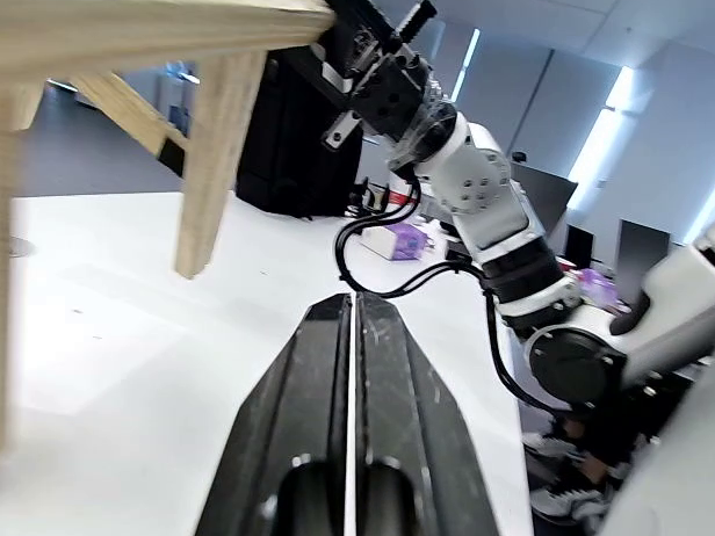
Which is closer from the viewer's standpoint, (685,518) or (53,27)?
(53,27)

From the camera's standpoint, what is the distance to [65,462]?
20.1 cm

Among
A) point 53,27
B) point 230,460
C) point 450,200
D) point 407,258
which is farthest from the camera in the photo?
point 407,258

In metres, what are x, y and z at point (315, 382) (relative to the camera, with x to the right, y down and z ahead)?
(-0.008, 0.020, 0.062)

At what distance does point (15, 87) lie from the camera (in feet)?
0.29

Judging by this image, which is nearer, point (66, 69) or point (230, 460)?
point (230, 460)

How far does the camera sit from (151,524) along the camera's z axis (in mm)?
185

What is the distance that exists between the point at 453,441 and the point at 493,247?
26.3 centimetres

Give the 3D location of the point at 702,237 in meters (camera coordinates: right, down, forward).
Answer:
(0.250, -0.022, 0.252)

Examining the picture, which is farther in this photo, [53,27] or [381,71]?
[381,71]

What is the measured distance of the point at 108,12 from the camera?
9.6cm

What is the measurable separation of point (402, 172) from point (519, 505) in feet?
0.91

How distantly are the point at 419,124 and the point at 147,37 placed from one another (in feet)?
0.57

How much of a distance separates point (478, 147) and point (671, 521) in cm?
24.8

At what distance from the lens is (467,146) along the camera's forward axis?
0.26 metres

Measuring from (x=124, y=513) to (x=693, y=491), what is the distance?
297mm

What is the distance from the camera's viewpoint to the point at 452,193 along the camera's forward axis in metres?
0.28

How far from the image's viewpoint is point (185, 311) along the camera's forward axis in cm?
37.2

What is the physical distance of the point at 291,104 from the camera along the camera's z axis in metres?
0.70

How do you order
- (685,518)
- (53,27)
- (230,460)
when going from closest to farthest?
(230,460) → (53,27) → (685,518)

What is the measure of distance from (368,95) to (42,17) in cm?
17.6

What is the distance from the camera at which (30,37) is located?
82mm

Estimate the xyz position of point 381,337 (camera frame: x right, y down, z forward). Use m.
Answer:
(0.005, 0.014, 0.072)
